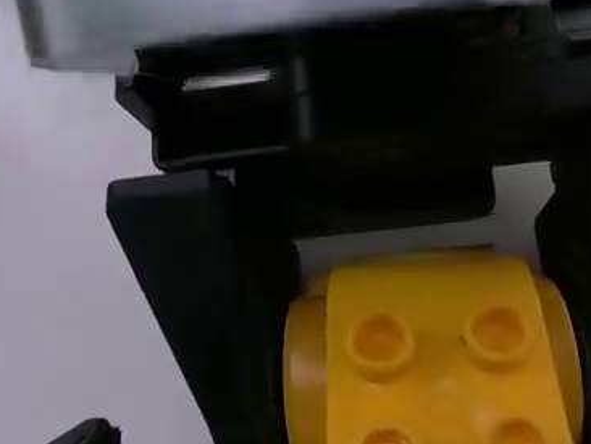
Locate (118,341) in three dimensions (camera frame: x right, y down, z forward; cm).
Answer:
(-4.6, 3.1, 17.2)

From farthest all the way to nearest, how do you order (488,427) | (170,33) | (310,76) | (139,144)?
(139,144) > (310,76) > (488,427) > (170,33)

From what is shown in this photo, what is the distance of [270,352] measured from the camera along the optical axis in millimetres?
116

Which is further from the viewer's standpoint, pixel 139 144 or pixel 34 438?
pixel 139 144

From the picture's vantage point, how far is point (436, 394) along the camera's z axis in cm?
8.9

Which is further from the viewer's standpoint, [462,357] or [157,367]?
[157,367]

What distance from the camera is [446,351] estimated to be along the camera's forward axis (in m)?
0.092

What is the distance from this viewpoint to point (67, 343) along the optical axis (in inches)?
6.90

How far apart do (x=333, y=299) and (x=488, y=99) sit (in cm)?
4.0

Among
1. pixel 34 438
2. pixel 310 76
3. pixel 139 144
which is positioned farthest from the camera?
pixel 139 144

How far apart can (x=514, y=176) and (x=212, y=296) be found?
111mm

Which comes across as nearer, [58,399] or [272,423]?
[272,423]

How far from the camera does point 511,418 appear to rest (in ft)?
0.271

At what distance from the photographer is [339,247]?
0.175m

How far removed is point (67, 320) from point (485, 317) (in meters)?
0.126

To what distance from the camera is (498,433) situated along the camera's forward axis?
83 millimetres

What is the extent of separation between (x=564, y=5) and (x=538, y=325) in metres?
0.057

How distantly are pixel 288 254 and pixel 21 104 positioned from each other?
0.509 ft

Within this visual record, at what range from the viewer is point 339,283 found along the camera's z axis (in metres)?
0.104

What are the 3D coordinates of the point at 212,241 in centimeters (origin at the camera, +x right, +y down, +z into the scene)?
(-1.4, 0.3, 10.8)

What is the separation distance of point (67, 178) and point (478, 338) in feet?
0.534

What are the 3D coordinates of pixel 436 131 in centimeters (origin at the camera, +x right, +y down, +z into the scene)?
(2.3, -1.5, 10.0)

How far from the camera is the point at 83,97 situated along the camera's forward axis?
243 mm
